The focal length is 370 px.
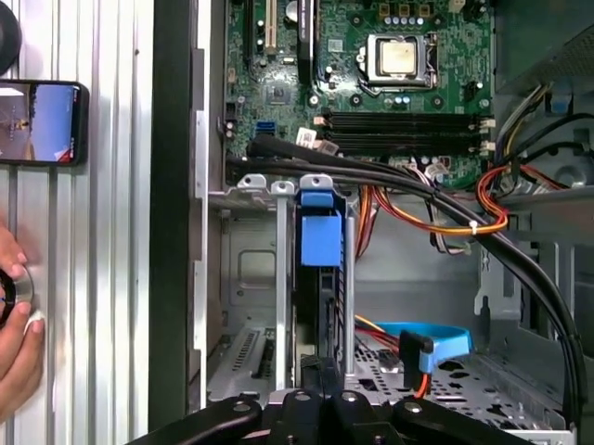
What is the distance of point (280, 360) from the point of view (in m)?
0.199

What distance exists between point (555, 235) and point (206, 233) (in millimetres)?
236

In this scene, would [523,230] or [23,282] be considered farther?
[23,282]

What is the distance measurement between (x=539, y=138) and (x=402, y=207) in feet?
0.434

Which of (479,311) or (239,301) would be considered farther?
(239,301)

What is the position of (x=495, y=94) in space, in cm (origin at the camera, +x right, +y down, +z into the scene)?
(19.1, -12.9, 35.1)

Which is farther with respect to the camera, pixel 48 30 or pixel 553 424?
pixel 48 30

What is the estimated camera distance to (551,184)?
29.4 centimetres

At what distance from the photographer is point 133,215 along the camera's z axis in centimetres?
35.7

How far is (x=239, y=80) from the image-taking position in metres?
0.340

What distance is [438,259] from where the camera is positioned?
355 millimetres

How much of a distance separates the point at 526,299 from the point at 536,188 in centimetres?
9.3

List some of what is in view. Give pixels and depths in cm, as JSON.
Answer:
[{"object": "phone", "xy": [42, 122], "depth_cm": 34.5}]

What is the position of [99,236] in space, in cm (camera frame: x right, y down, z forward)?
(-19.4, 1.0, 35.7)

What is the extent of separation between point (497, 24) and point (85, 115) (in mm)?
405

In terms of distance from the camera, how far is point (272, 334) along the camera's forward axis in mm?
332

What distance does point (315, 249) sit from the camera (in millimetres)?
196

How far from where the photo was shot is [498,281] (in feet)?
0.969
